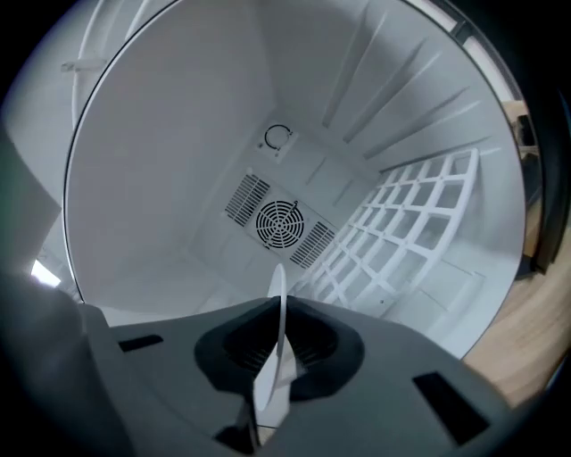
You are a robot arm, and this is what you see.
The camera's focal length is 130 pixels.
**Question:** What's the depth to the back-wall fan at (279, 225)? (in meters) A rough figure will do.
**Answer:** 0.23 m, roughly.

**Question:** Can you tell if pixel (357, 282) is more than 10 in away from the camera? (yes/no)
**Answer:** no

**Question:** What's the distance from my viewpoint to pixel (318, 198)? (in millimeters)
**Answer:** 220 mm, roughly.

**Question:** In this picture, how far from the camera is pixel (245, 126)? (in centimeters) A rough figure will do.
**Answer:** That's 17 cm.

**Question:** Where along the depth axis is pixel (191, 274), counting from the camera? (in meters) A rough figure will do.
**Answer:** The camera is 0.22 m from pixel (191, 274).

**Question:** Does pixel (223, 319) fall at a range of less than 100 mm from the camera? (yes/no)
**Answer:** yes

